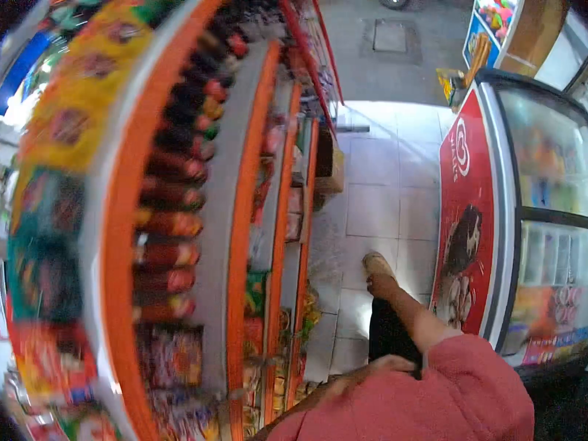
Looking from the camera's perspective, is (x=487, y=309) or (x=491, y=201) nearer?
(x=487, y=309)

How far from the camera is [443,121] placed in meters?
1.159

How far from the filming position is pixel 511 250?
0.363 metres

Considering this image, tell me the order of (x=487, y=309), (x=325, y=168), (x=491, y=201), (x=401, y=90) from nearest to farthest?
(x=487, y=309), (x=491, y=201), (x=325, y=168), (x=401, y=90)

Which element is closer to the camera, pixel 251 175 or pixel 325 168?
pixel 251 175

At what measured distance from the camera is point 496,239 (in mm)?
428

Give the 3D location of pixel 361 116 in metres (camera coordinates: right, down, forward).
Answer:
(0.427, -0.672, 1.301)

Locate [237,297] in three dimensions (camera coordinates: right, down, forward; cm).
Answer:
(-11.0, 14.8, 41.2)

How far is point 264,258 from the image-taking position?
1.868 ft

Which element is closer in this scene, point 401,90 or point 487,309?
point 487,309

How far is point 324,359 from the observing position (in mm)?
1123

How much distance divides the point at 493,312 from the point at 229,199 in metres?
0.693

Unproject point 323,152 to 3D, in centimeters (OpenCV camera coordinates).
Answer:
(12.5, -29.1, 93.7)

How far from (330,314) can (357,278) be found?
247 mm

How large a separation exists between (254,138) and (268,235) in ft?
0.819

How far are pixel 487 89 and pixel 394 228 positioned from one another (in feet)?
2.911

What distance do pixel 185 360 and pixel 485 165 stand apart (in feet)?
3.188

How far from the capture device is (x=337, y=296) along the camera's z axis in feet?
3.755

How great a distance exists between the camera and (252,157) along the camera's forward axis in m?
0.441

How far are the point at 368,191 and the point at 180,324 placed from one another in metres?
1.159

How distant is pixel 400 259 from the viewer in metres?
1.141

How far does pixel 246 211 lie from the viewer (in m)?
0.430

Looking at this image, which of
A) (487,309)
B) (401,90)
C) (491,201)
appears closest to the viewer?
(487,309)
